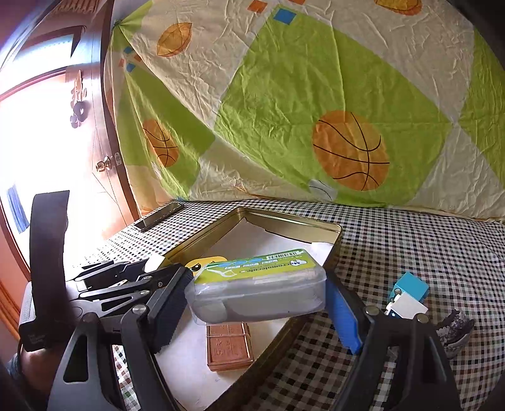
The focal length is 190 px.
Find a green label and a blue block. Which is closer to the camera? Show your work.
Green label: pixel (293, 260), depth: about 11.3 cm
Blue block: pixel (409, 283), depth: about 15.7 cm
Comparison: 11.3 < 15.7
Closer to the camera: green label
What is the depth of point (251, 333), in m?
0.178
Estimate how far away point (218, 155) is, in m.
0.473
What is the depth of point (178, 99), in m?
0.427
